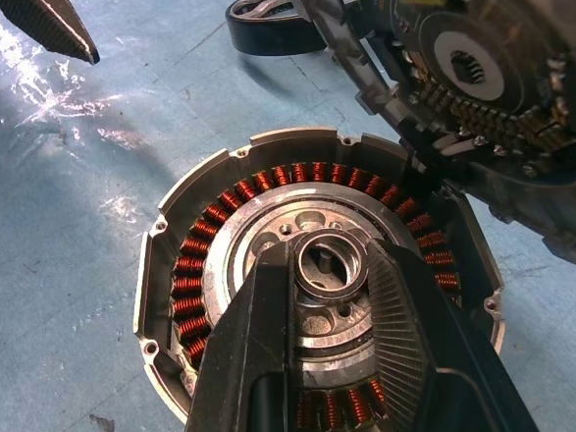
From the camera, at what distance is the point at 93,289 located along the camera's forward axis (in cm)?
13.7

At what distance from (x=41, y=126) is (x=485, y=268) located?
19.7 cm

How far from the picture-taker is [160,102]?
18.7 cm

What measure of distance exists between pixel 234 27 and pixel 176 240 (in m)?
0.11

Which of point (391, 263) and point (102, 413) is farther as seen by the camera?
point (102, 413)

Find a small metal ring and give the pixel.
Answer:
[332, 264]

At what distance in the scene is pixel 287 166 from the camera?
13.1 centimetres

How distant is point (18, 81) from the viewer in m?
0.20

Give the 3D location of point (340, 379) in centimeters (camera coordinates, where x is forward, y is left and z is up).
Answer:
(9.3, -1.2, -3.9)

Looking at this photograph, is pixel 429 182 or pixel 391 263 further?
pixel 429 182

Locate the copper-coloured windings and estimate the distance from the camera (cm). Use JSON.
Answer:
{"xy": [196, 268], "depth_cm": 11.1}

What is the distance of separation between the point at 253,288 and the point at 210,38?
0.592ft

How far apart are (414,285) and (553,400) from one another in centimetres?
7.5

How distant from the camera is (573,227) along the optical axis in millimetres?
74

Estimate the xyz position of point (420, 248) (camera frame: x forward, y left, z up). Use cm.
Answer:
(11.0, -3.8, -0.9)

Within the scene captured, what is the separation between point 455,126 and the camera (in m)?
0.09

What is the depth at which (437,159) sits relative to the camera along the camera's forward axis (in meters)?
0.10

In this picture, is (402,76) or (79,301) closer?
(402,76)

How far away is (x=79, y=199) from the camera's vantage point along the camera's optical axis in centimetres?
15.8
